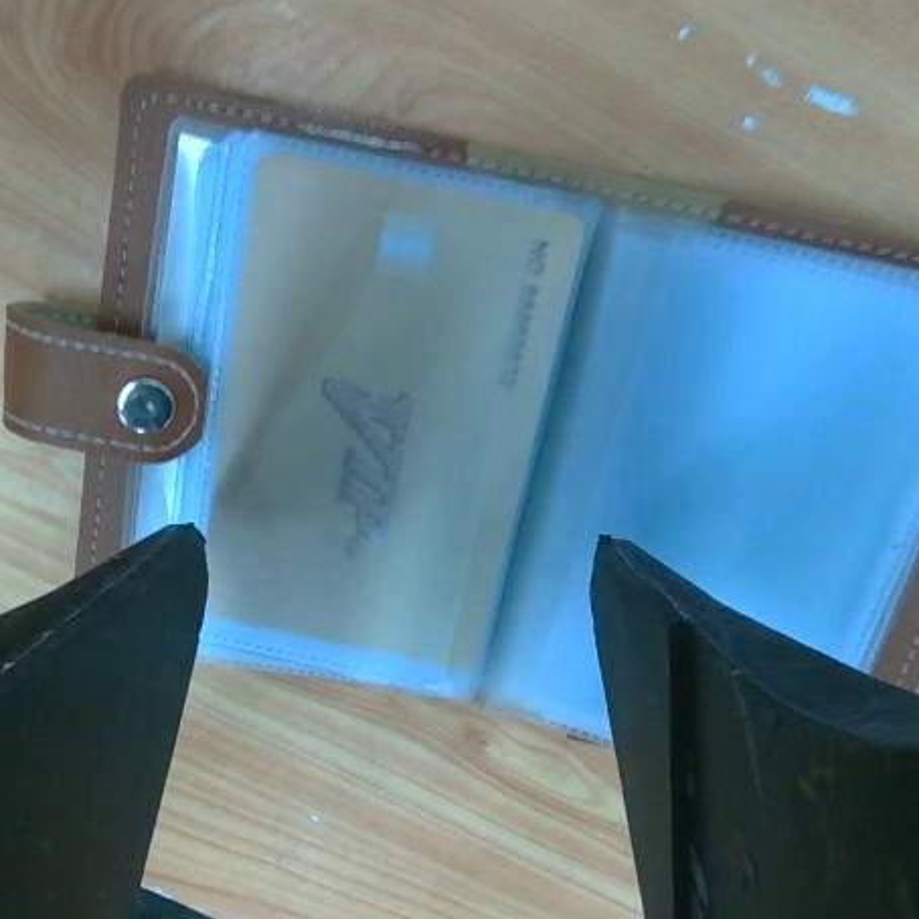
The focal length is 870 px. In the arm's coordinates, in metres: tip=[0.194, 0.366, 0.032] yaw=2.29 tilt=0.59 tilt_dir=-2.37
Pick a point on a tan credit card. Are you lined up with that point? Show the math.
Tan credit card: pixel (409, 276)
Where the gripper would land: (397, 533)
Offset right in the image ≈ 0.003 m
Offset up in the image ≈ 0.046 m
Image right, in the arm's axes = (cos(yaw), sin(yaw)) = (cos(2.29), sin(2.29)) = (-0.659, 0.752)
Image up, in the arm's axes = (-sin(yaw), cos(yaw)) = (-0.752, -0.659)
Move = offset right · image right + offset up · image up = 0.003 · (-0.659, 0.752) + 0.046 · (-0.752, -0.659) = (-0.037, -0.028) m
Target = tip + move = (0.194, 0.366) + (-0.037, -0.028) = (0.157, 0.338) m
Distance to move = √((-0.037)² + (-0.028)²) = 0.046 m
Lined up (within 0.02 m)? 0.046 ≥ 0.02, so no
